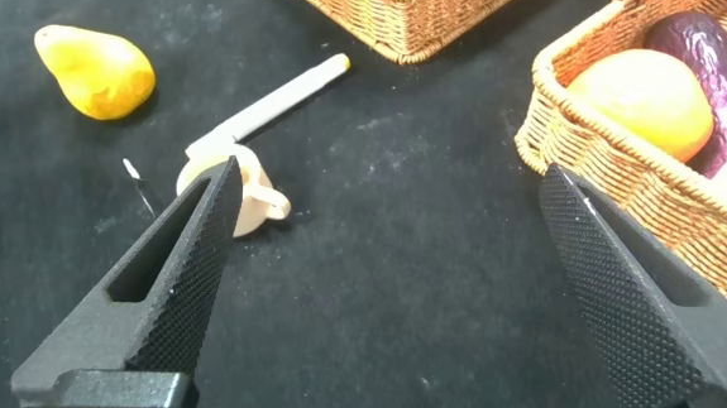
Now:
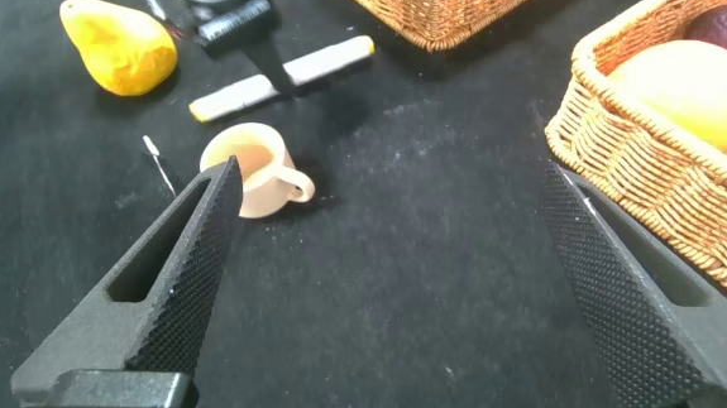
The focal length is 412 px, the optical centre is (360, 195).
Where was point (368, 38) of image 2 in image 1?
[344, 56]
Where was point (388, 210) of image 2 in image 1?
[364, 224]
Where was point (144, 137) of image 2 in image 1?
[124, 160]
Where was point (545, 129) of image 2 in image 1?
[515, 137]
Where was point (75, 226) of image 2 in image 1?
[55, 252]
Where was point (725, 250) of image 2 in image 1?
[686, 251]
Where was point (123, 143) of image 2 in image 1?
[102, 167]
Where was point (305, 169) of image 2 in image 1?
[281, 187]
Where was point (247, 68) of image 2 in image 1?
[225, 89]
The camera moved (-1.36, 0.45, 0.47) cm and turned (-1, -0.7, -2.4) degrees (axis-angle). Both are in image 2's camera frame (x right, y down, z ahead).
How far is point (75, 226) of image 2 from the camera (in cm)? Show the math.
Same point in image 1: (55, 252)
Lens distortion: small
Without the rotation = (55, 252) rotated by (1, 0.7, 2.4) degrees = (61, 232)
Disparity in x = 61 - 75 = -14 px
Pixels from centre = 61 - 360 = -299 px
Depth = (focal length * move right - pixels from centre * move ahead) / disparity = (412 * (-1.36) - (-299) * 0.47) / (-14) = (-560.32 - (-140.53)) / (-14) = -419.79 / (-14) = 30.0 cm
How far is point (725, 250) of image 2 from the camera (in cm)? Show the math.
Same point in image 1: (686, 251)
Lens distortion: small
Without the rotation = (686, 251) rotated by (1, 0.7, 2.4) degrees = (691, 258)
Disparity in x = 691 - 725 = -34 px
Pixels from centre = 691 - 360 = 331 px
Depth = (focal length * move right - pixels from centre * move ahead) / disparity = (412 * (-1.36) - 331 * 0.47) / (-34) = (-560.32 - 155.57) / (-34) = -715.89 / (-34) = 21.1 cm
